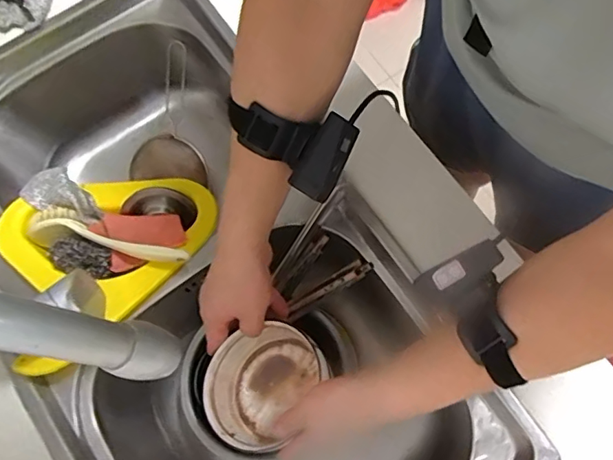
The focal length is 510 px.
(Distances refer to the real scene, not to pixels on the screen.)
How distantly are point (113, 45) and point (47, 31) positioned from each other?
74mm

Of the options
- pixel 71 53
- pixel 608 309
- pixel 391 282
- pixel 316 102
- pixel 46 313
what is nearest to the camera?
pixel 46 313

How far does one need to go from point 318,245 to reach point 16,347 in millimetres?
383

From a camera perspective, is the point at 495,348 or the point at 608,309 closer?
the point at 608,309

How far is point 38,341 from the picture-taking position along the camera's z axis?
248 millimetres

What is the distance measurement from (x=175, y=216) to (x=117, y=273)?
0.289 feet

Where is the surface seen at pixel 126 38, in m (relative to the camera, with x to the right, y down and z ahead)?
(-0.229, -0.250, 0.733)

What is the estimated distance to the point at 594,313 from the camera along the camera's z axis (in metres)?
0.302

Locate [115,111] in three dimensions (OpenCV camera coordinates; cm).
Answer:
(-26.9, -16.9, 80.1)

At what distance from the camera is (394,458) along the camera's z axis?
2.042ft

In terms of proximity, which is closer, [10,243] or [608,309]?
[608,309]

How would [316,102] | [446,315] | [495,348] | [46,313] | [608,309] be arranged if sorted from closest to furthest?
[46,313] → [608,309] → [495,348] → [446,315] → [316,102]

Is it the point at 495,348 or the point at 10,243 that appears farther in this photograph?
the point at 10,243

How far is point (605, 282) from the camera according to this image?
0.301 m

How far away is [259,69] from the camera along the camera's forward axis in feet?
1.334

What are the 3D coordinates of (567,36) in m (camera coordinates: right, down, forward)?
(0.157, -0.116, 0.295)

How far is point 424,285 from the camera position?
0.398 meters

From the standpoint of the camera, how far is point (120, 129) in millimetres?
809

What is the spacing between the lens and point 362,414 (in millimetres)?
394

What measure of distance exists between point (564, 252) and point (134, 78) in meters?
0.653

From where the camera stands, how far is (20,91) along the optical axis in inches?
27.59

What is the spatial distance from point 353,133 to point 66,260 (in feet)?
1.173

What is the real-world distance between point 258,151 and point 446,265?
0.177 metres
